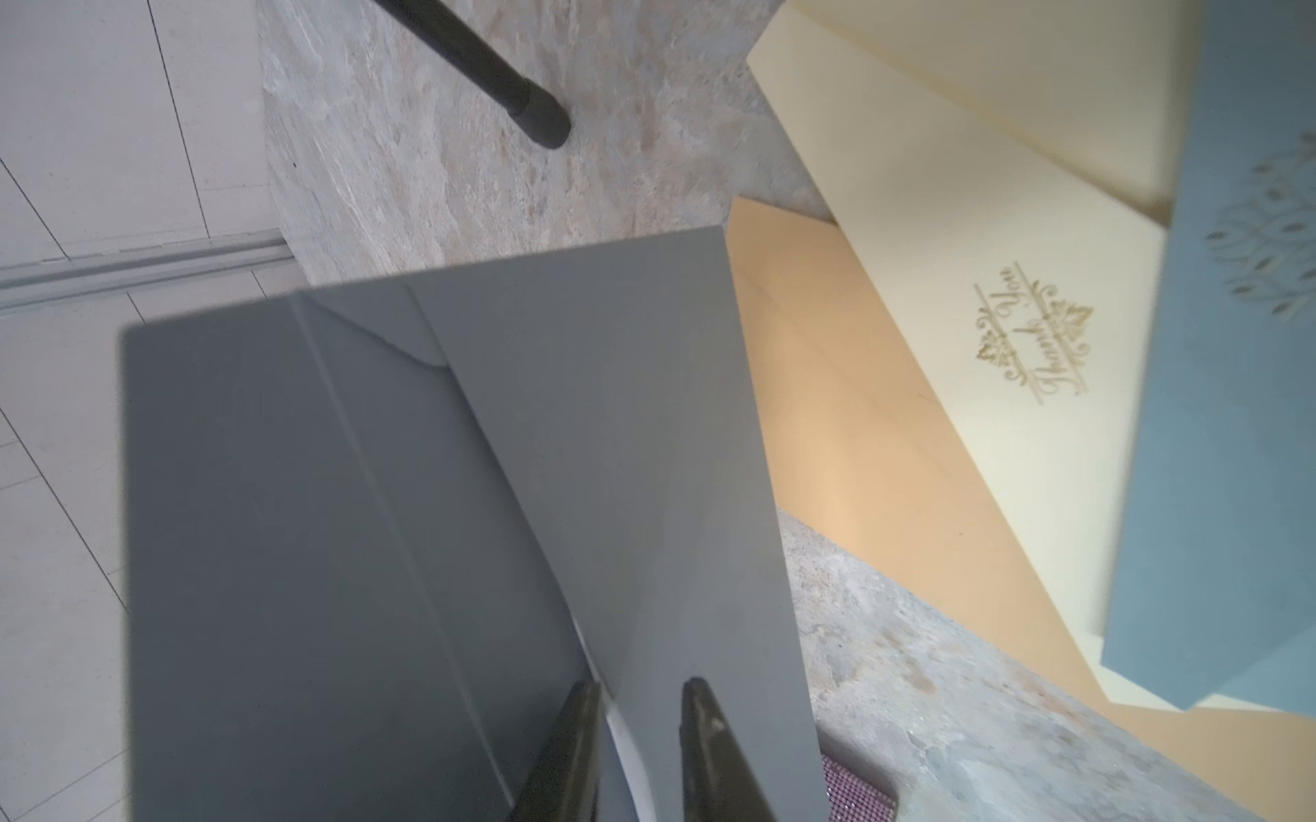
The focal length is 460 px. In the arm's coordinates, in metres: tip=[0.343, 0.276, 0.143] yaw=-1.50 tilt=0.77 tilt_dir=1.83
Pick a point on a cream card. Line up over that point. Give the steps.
Cream card: pixel (926, 235)
Going straight down, the gripper lands at: (874, 437)
Gap right in the image ≈ -0.002 m
Gap up in the image ≈ 0.066 m
Image right, in the arm's axes = (cos(yaw), sin(yaw)) = (cos(-1.50), sin(-1.50)) = (0.071, -0.997)
Image up, in the arm's axes = (-sin(yaw), cos(yaw)) = (0.997, 0.071)
Move = gap right × image right + gap up × image up = -0.002 × (0.071, -0.997) + 0.066 × (0.997, 0.071) = (0.066, 0.007) m
Goal = tip + move = (0.343, 0.276) + (0.066, 0.007) = (0.409, 0.283) m
Distance to move = √(0.066² + 0.007²) = 0.066 m
Already lined up (within 0.02 m)? 0.066 ≥ 0.02, so no
